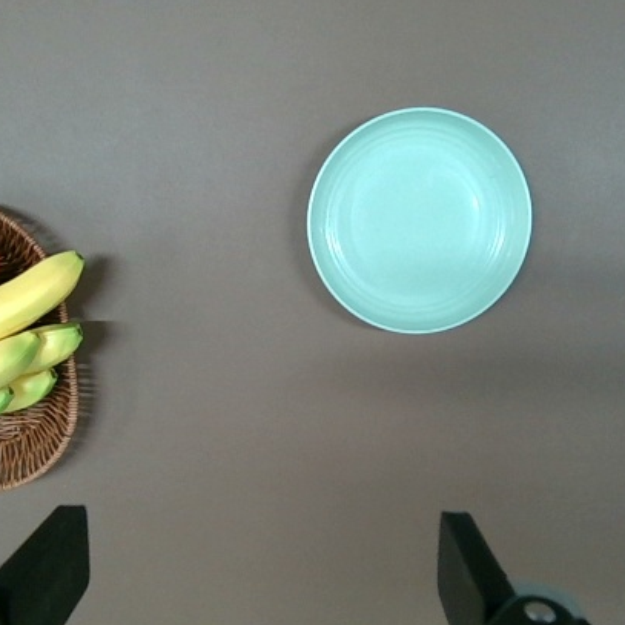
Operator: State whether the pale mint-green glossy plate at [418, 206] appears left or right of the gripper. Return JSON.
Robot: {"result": "right"}
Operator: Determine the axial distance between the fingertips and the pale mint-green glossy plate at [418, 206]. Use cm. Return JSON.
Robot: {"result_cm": 39.4}
